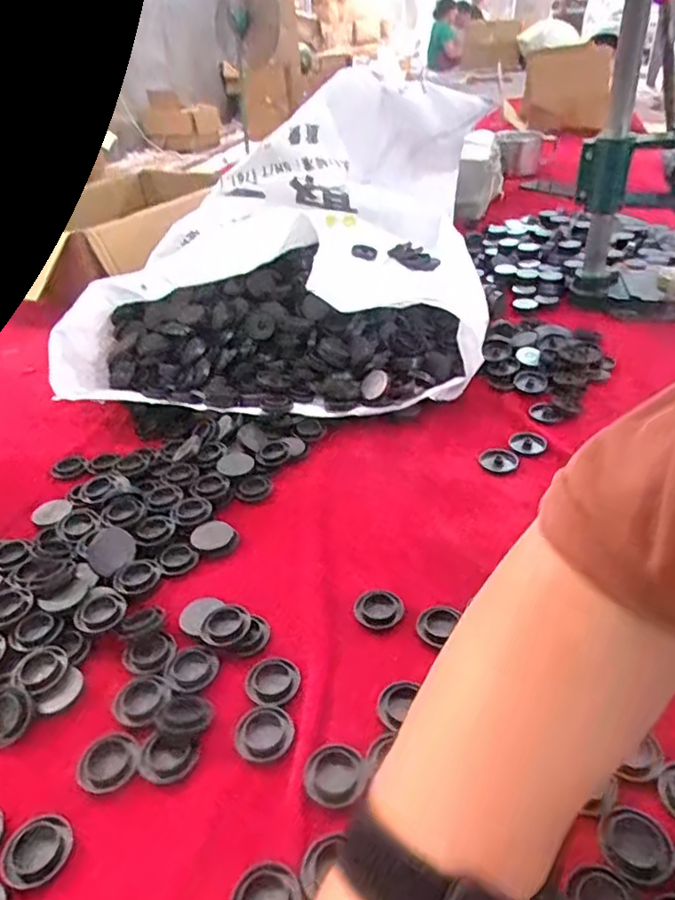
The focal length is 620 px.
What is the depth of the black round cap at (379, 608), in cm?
43.0
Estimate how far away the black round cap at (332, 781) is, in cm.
33.4
